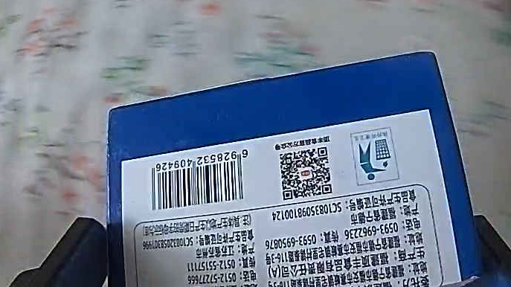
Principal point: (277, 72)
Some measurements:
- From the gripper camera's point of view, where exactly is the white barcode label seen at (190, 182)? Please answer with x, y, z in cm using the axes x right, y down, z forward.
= [-2.1, 2.0, 10.4]
